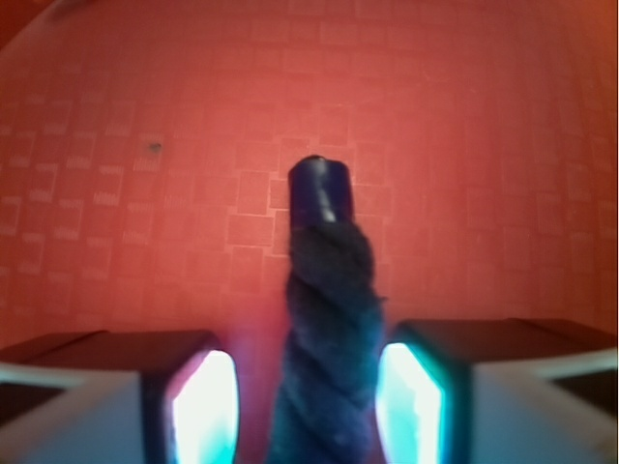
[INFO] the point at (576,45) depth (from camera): 7.8 centimetres
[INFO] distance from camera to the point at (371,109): 7.5 centimetres
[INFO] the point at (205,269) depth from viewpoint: 7.1 centimetres
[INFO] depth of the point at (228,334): 6.9 centimetres
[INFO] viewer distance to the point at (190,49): 7.7 centimetres
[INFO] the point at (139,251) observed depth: 7.1 centimetres
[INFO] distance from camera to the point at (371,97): 7.5 centimetres
